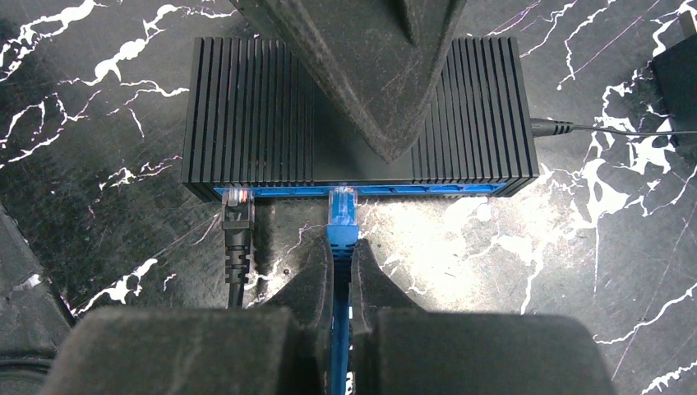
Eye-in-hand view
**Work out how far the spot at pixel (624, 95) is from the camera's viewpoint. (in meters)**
0.182 meters.

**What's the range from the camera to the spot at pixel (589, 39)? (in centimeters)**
18.4 centimeters.

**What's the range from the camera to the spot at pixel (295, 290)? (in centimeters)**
8.9 centimeters.

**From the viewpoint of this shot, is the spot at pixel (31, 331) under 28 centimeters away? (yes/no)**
Yes.

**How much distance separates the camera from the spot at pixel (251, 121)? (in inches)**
5.6 inches.

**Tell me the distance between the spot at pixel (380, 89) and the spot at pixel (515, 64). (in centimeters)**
9.2 centimeters.

